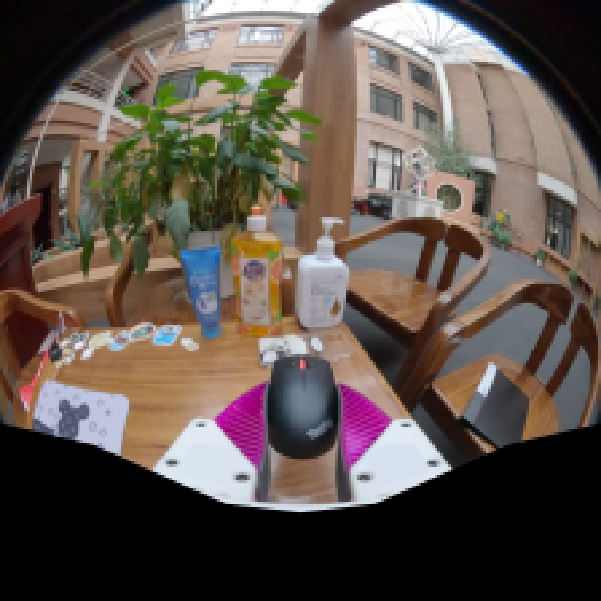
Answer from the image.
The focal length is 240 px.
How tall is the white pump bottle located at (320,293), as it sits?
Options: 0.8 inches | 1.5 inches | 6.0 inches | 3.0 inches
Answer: 6.0 inches
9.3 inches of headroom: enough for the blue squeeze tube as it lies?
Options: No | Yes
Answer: Yes
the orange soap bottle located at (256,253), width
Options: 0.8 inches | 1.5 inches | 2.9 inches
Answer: 2.9 inches
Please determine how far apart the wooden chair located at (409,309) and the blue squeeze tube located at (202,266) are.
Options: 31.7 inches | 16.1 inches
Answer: 31.7 inches
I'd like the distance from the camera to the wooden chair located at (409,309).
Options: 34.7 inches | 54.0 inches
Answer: 34.7 inches
